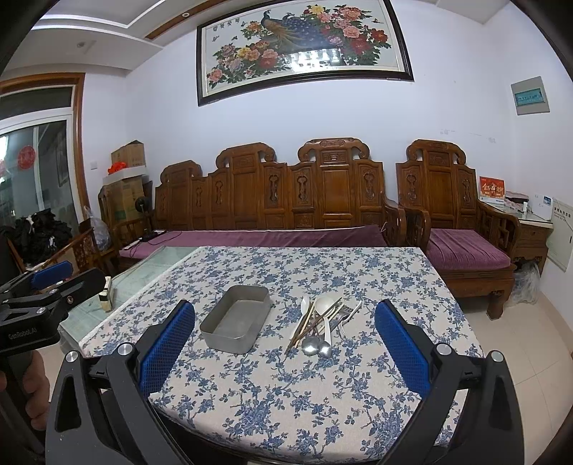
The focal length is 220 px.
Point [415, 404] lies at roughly 26 centimeters from the camera.
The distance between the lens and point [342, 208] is 152 centimeters.
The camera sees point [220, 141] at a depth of 169 centimeters.
